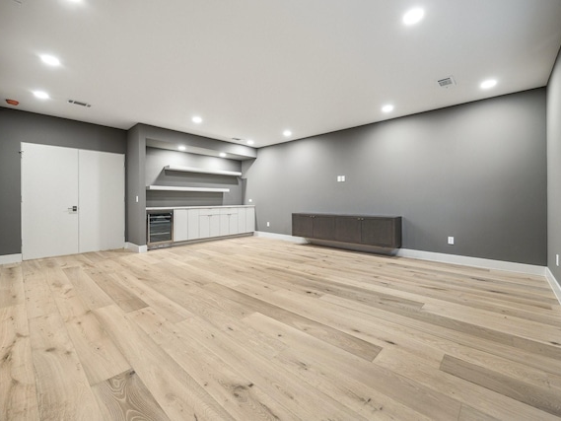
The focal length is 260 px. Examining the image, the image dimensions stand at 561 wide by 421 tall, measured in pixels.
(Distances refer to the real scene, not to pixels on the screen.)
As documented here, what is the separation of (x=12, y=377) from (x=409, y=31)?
12.9ft

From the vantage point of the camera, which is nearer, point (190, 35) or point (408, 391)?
point (408, 391)

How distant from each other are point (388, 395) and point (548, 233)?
12.1 ft

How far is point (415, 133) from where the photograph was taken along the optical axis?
4708mm

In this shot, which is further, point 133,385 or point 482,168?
point 482,168

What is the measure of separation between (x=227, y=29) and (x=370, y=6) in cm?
125

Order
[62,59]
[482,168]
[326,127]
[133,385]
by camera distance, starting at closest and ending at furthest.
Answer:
1. [133,385]
2. [62,59]
3. [482,168]
4. [326,127]

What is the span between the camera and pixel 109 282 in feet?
10.3

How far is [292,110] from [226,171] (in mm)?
3401

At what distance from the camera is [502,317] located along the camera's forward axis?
7.53 ft

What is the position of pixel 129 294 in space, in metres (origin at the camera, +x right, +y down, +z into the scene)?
(-1.66, 0.92, 2.75)

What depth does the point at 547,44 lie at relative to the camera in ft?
8.80

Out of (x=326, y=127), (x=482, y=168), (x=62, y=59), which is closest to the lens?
(x=62, y=59)

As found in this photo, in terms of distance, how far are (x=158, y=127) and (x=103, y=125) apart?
112 centimetres

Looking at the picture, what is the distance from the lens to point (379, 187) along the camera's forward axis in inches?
203

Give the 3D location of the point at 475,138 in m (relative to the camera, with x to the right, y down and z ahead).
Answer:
(3.05, -1.13, 4.11)

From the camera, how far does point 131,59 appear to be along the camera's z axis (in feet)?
9.25

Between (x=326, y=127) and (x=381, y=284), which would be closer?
(x=381, y=284)

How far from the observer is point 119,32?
236 cm

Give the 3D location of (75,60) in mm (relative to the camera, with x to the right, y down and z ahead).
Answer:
(-2315, -1688, 2803)

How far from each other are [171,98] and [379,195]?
4.10 meters

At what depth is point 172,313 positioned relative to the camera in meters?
2.30

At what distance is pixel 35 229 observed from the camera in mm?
4383
